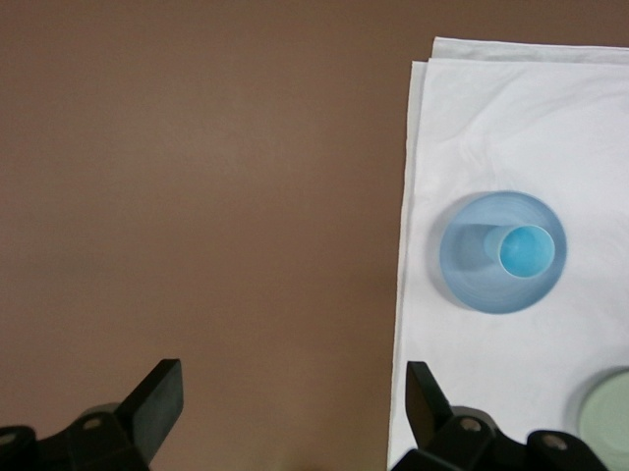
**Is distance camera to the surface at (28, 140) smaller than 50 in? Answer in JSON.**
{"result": true}

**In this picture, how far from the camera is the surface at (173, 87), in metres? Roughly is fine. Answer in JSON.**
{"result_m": 0.60}

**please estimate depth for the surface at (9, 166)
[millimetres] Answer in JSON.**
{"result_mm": 640}

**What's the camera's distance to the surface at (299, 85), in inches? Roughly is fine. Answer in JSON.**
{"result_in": 23}

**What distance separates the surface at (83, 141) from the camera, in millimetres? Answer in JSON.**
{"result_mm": 626}

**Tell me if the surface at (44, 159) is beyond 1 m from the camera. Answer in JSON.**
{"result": false}

